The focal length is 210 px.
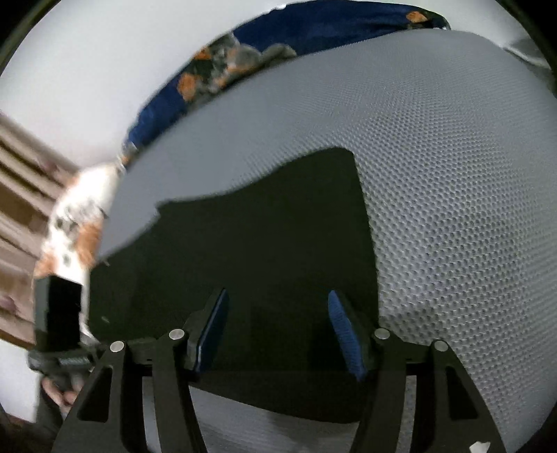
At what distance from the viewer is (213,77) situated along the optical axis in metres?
0.375

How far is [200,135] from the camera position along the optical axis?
356 millimetres

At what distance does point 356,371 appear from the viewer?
0.063 meters

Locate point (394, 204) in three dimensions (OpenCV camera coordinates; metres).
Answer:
(0.085, -0.022, 0.138)

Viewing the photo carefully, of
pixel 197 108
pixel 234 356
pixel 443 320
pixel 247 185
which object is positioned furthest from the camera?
pixel 197 108

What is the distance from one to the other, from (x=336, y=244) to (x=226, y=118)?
31.5 cm

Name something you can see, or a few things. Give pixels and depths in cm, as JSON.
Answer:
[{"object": "grey textured mat", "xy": [435, 174], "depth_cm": 13.0}]

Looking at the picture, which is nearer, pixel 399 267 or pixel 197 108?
pixel 399 267

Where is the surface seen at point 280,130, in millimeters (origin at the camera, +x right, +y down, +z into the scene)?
(5, -131, 244)

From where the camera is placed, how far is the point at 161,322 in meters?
0.194

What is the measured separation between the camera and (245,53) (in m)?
0.317

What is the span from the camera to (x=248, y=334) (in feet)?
0.473

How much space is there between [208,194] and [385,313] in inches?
9.22

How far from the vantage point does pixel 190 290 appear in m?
0.193

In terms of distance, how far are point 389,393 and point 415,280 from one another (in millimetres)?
89

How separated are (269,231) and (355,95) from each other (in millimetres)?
199

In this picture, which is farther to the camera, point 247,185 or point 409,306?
point 247,185

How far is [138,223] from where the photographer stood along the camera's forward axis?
35.3 cm
